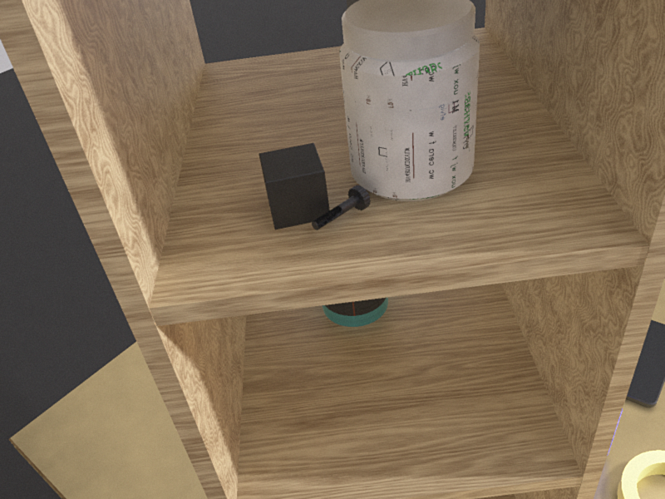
**Question:** I'd like to know which is nearer the camera: the surface at x=218, y=353 or the cube at pixel x=294, y=185.
**Answer:** the cube at pixel x=294, y=185

**Question:** Guess how far the surface at x=421, y=27 is from the lens. In mm, please.
**Answer:** 299 millimeters from the camera.

**Question:** Can you tell how far the bolt at pixel x=354, y=200 is from the camera? In mm, please.
**Answer:** It's 351 millimeters away.

**Question:** Depth of the jar at pixel x=410, y=95 from the viewer? In mm, please.
**Answer:** 311 millimeters.

**Question:** How far away from the viewer does the surface at x=2, y=429 sit? In mm, please.
**Answer:** Maybe 2007 millimeters.

**Question:** I'd like to know how much farther the surface at x=632, y=473 is than the surface at x=535, y=247 from where the camera is. In mm, please.
**Answer:** Looks like 344 millimeters.

